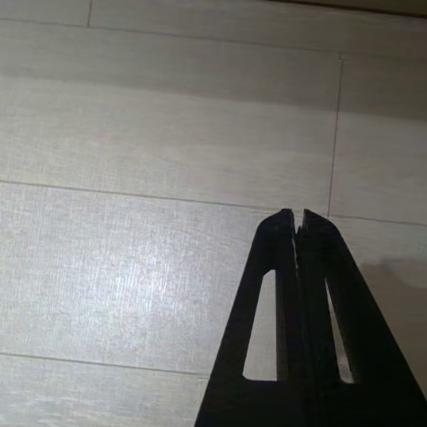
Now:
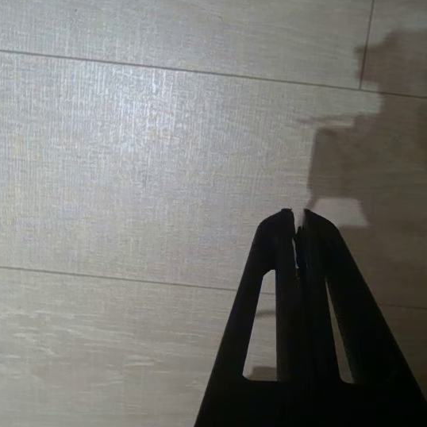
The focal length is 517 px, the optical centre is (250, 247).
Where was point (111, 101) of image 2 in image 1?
[142, 224]
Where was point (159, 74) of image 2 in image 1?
[179, 204]
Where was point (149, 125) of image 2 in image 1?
[170, 240]
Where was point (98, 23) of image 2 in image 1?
[137, 169]
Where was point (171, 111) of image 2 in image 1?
[186, 230]
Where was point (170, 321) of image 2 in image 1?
[177, 406]
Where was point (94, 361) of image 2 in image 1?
out of view
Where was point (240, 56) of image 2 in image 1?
[239, 192]
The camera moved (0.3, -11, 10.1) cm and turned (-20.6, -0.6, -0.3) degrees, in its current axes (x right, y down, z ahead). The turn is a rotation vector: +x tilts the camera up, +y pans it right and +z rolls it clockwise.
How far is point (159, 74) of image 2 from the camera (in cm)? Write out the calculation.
In image 1: (179, 204)
Lens distortion: small
Without the rotation = (179, 204) rotated by (20.6, 0.6, 0.3) degrees = (178, 2)
Parallax in y = 2 − 74 = -72 px
Pixels from centre = 2 − 247 = -245 px
Depth = (focal length × move down − pixels from centre × move ahead) / parallax = (517 × (-11) − (-245) × 10.1) / (-72) = (-5687 − (-2474.5)) / (-72) = -3212.5 / (-72) = 44.6 cm
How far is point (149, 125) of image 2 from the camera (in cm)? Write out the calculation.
In image 1: (170, 240)
Lens distortion: small
Without the rotation = (170, 240) rotated by (20.6, 0.6, 0.3) degrees = (170, 44)
Parallax in y = 44 − 125 = -81 px
Pixels from centre = 44 − 247 = -203 px
Depth = (focal length × move down − pixels from centre × move ahead) / parallax = (517 × (-11) − (-203) × 10.1) / (-81) = (-5687 − (-2050.3)) / (-81) = -3636.7 / (-81) = 44.9 cm
